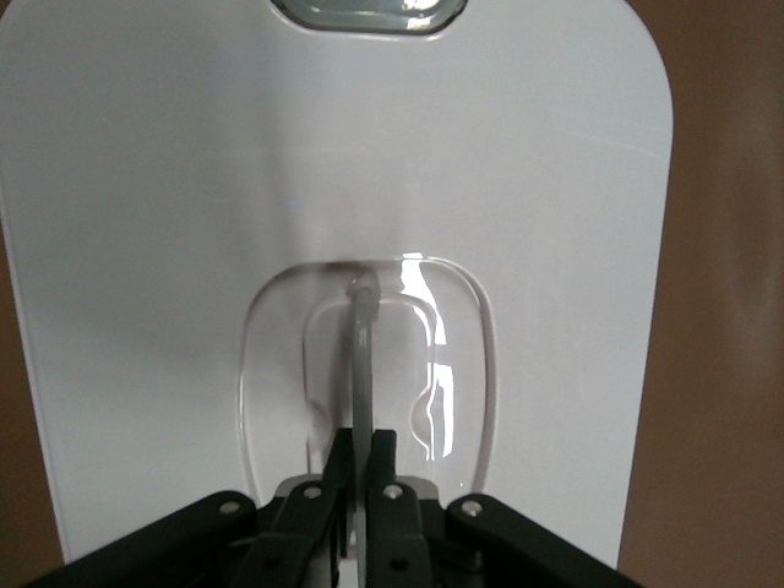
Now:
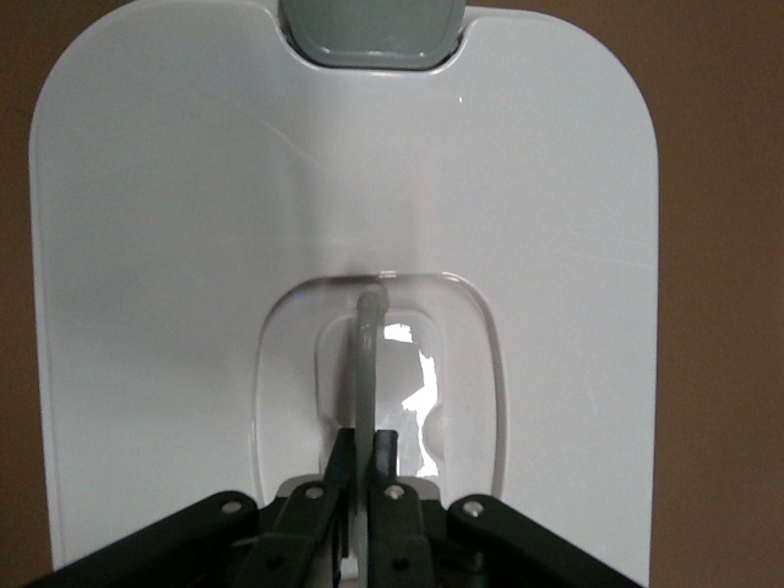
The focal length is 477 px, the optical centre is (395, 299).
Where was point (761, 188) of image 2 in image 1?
[686, 152]
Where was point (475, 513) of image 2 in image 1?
on the gripper
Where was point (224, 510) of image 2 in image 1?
on the gripper
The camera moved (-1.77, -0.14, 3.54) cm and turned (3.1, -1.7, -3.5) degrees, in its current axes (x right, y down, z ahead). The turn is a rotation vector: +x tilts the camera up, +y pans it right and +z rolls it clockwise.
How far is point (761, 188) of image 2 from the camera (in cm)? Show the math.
In image 1: (686, 152)
Lens distortion: small
Corrected for the turn = (686, 152) rotated by (-3.1, 1.7, 3.5) degrees = (709, 196)
Parallax in x = 709 - 761 = -52 px
Pixels from centre = 709 - 395 = 314 px
Depth = (focal length * move right - pixels from centre * move ahead) / parallax = (477 * (-1.77) - 314 * 3.54) / (-52) = (-844.29 - 1111.56) / (-52) = -1955.85 / (-52) = 37.6 cm
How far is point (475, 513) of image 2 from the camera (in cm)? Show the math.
In image 1: it moves with the camera, so can't triangulate
Depth by eye: about 10.8 cm
